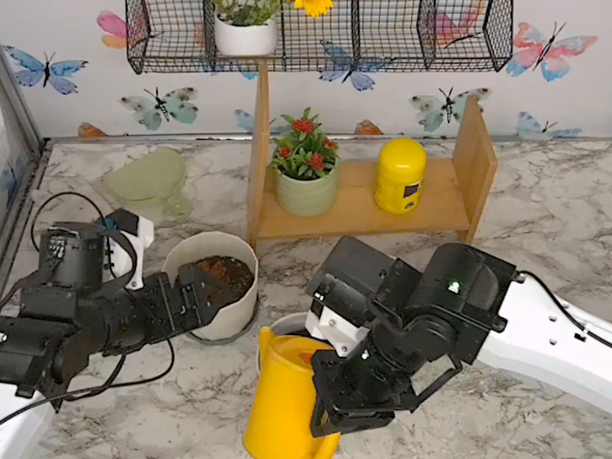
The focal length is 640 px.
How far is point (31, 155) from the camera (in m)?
1.254
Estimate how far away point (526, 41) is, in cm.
110.8
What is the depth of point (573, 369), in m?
0.455
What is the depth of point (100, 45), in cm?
110.2
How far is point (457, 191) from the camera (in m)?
1.048
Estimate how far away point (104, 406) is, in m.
0.909
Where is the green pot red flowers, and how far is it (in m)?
(305, 159), 0.938 m
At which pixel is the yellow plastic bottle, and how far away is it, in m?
(402, 162), 0.959 m
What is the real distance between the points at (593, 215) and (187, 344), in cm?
73.3
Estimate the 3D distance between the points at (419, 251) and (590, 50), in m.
0.464
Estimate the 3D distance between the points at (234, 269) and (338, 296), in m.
0.432
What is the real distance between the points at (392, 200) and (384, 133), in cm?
30.1
